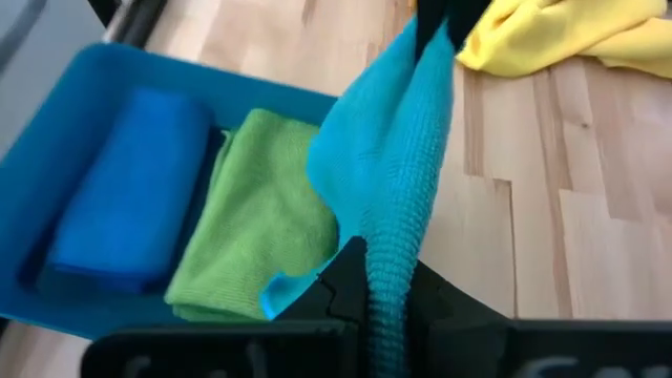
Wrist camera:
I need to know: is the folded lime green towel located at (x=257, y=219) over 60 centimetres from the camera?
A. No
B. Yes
A
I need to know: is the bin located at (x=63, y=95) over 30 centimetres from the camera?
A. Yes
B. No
B
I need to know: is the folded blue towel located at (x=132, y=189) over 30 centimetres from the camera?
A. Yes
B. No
B
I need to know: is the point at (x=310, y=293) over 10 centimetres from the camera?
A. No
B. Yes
A
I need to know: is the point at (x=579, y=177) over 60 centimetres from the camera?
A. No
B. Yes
A
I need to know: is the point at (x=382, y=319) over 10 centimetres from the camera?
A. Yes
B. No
B
